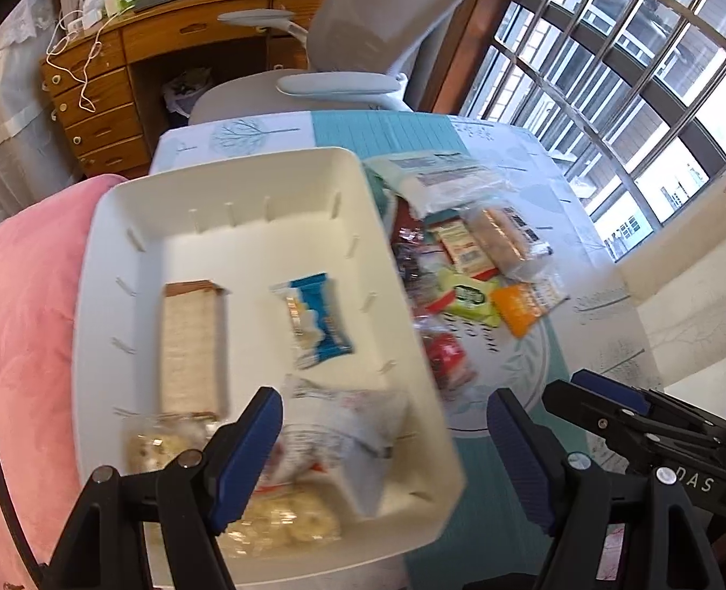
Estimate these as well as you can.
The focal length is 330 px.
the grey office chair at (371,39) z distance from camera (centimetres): 61.1
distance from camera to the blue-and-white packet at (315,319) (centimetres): 27.4
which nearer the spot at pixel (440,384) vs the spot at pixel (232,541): spot at pixel (232,541)
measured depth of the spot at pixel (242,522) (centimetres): 16.8
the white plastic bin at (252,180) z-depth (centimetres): 28.4
